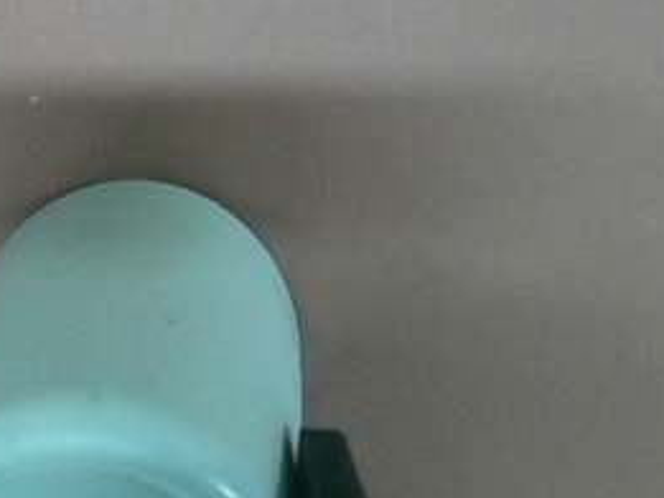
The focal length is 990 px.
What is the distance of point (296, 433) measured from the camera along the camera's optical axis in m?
0.160

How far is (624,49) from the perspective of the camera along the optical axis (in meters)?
0.206

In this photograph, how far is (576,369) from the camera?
22.3 cm

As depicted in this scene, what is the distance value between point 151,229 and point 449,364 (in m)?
0.074

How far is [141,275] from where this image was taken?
0.544 ft

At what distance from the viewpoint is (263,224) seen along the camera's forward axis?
207 mm

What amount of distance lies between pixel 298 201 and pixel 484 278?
0.042m

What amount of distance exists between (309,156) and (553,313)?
0.062m

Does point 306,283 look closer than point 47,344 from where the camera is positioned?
No

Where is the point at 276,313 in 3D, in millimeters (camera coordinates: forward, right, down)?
(187, -11, 12)

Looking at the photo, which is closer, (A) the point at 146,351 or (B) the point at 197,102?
(A) the point at 146,351

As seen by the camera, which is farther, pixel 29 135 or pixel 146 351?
pixel 29 135

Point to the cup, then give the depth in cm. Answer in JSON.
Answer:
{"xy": [105, 445], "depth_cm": 12.8}

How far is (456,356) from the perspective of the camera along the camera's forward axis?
22.0 cm

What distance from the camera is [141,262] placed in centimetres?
17.0

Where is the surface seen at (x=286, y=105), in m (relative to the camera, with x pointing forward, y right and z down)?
(0.201, -0.009, -0.029)

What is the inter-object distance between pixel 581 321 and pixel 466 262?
2.7 cm

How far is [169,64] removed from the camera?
19.6 cm
